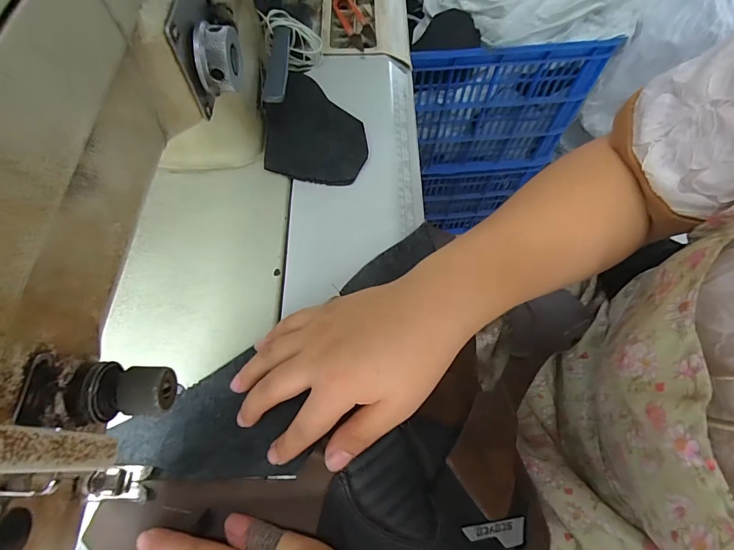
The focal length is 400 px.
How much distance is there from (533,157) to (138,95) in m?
0.860

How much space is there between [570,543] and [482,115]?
0.685 metres

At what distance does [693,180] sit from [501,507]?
0.793ft

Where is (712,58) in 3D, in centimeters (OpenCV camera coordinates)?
(19.4, -12.2, 22.6)

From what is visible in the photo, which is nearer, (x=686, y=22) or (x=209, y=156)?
(x=209, y=156)

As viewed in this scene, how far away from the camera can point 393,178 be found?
0.377 m

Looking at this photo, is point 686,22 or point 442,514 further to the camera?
point 686,22

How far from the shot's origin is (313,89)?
0.402 metres

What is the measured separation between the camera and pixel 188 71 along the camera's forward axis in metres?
0.219

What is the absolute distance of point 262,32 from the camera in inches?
15.43

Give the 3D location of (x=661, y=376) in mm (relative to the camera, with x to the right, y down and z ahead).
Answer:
(163, 56, 223)

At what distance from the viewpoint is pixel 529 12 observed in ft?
2.095

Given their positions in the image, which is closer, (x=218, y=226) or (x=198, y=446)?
(x=198, y=446)

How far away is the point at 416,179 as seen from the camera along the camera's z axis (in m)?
0.394

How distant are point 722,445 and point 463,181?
79.8 centimetres

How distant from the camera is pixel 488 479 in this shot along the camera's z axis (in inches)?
11.33

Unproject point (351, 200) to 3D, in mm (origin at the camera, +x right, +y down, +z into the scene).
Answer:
(-14, -67, 361)

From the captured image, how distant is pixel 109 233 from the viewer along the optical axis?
187 millimetres

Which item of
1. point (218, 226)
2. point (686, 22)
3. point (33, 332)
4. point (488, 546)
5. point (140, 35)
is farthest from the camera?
point (686, 22)

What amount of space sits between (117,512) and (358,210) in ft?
0.912

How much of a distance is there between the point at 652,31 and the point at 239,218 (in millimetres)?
854

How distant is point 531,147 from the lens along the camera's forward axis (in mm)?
870

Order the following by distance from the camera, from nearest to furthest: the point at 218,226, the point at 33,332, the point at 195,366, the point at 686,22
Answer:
the point at 33,332, the point at 195,366, the point at 218,226, the point at 686,22
